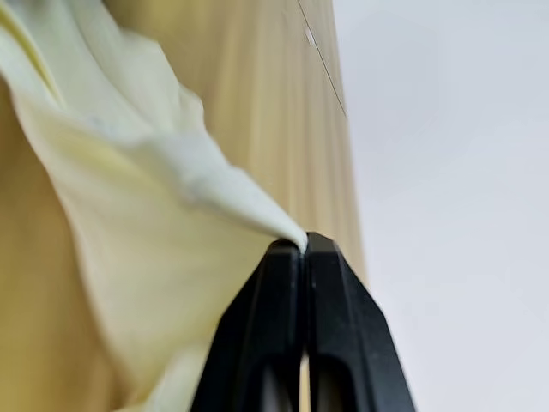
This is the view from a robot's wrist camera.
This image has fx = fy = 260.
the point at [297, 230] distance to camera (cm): 8.2
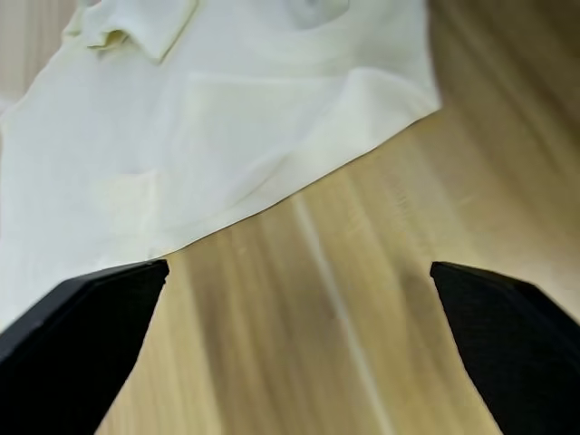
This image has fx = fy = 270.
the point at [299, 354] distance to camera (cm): 13.5
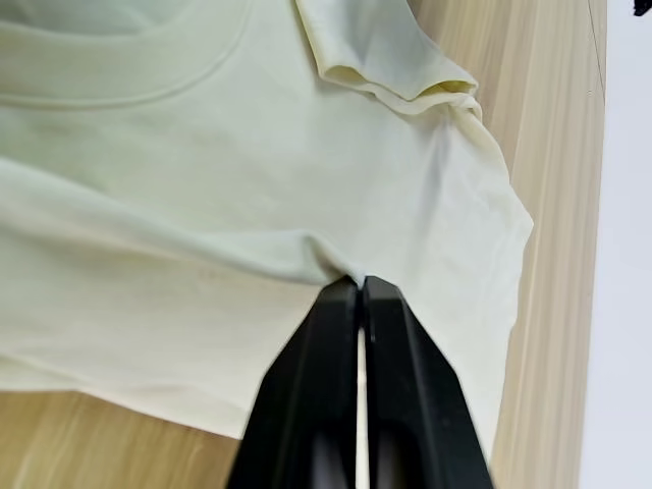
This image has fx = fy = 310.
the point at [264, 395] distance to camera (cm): 6.0
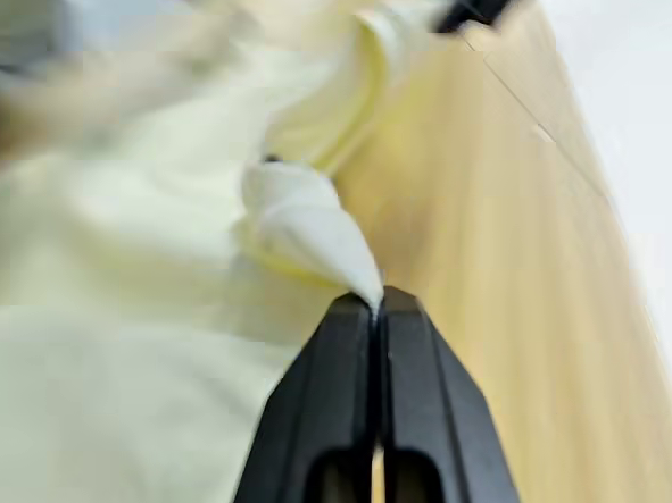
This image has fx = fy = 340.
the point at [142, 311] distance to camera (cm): 19.2
